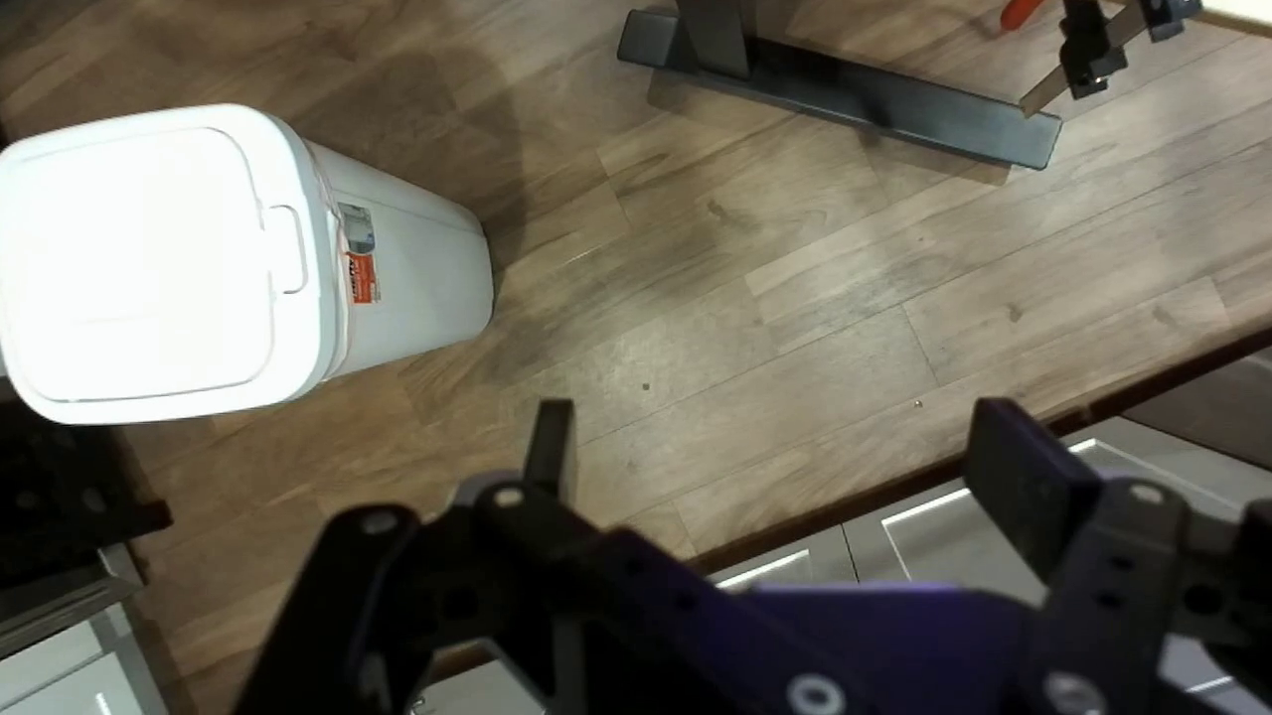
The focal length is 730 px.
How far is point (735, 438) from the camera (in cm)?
124.7
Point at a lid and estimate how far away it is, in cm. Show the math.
Location: (170, 309)
Endpoints: (152, 114), (176, 417)
Size in pixels = √((176 − 152)² + (417 − 114)²) = 304 px
Real size ≈ 32.0 cm
Distance from the camera = focal length × real size ÷ size in pixels = 730 × 32.0 ÷ 304 = 76.8 cm
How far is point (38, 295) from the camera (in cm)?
79.3
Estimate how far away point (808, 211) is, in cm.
118.5
